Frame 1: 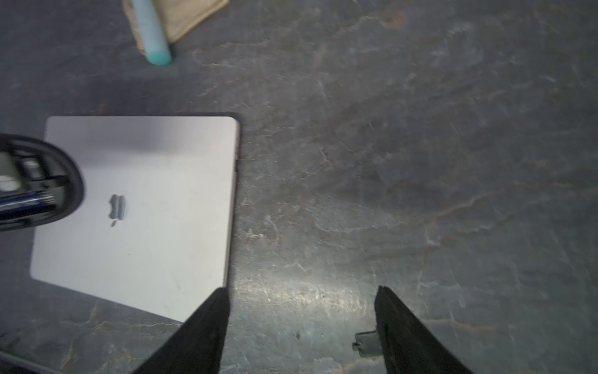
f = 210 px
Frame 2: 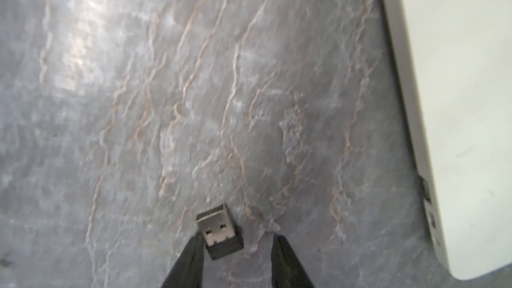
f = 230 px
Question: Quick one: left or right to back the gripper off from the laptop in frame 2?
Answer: left

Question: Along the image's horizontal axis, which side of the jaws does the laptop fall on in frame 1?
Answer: left

